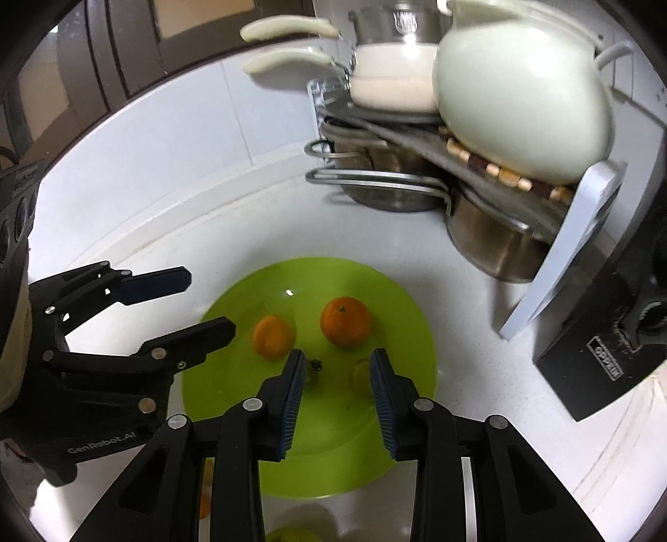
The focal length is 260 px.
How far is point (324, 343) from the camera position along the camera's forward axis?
219 millimetres

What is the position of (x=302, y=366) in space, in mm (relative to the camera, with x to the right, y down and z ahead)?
(-15, 35, 108)

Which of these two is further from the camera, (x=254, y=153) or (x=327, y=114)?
(x=254, y=153)

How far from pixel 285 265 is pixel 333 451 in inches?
7.22

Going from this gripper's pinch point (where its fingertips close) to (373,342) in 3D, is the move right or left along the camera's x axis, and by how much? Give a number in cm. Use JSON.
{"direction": "right", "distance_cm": 2.9}

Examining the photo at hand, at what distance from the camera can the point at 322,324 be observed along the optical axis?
20.7cm

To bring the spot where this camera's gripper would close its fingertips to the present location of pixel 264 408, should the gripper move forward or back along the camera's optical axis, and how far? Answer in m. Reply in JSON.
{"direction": "back", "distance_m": 0.055}

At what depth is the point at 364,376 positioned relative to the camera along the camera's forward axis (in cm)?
17.5

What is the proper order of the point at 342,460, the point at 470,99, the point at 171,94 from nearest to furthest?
the point at 470,99 < the point at 342,460 < the point at 171,94

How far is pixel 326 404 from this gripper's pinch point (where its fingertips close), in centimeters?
7.9

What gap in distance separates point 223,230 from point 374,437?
341 mm

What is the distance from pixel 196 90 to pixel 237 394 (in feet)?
1.36

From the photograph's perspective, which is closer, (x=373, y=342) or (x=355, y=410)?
(x=355, y=410)

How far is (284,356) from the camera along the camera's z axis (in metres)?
0.21

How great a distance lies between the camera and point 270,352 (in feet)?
0.66

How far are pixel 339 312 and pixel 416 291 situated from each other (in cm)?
9.3

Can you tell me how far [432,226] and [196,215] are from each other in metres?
0.38

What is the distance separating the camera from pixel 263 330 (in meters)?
0.20

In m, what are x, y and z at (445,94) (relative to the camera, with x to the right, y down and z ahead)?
(0.078, -0.138, 0.134)

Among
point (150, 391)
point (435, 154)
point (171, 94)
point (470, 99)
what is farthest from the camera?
point (171, 94)

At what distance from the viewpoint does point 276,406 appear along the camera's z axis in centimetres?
7.7

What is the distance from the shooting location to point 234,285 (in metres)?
0.25

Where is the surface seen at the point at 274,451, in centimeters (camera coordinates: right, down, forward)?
(-1.9, 4.9, 6.3)

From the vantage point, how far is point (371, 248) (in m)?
0.29

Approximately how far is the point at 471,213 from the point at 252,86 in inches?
14.26

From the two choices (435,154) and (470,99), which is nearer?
(470,99)

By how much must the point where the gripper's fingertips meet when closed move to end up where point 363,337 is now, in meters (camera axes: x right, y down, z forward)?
(0.019, 0.003, 0.069)
